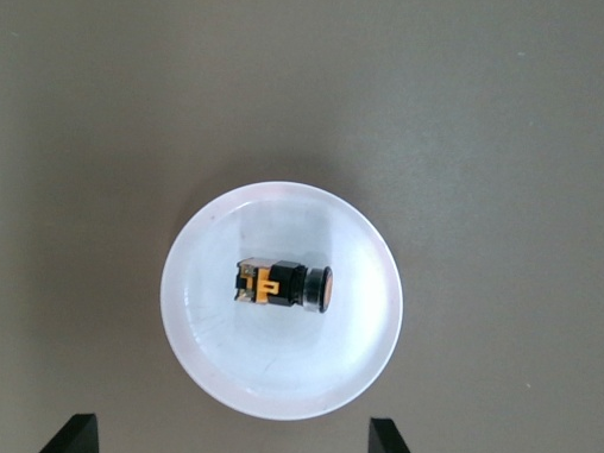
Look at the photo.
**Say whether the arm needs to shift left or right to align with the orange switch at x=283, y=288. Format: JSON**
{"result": "right"}

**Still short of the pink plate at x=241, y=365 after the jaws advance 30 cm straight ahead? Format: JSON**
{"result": false}

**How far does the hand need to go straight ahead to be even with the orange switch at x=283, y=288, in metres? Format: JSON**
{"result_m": 0.167}

